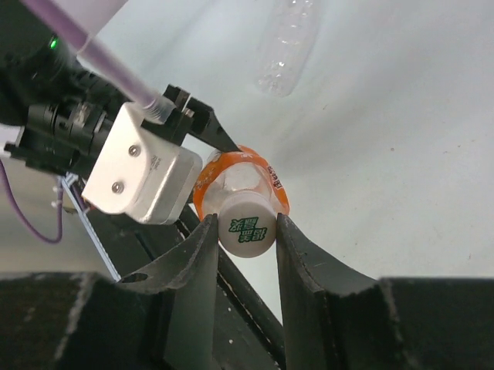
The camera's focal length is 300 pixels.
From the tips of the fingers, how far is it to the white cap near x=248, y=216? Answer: 11 mm
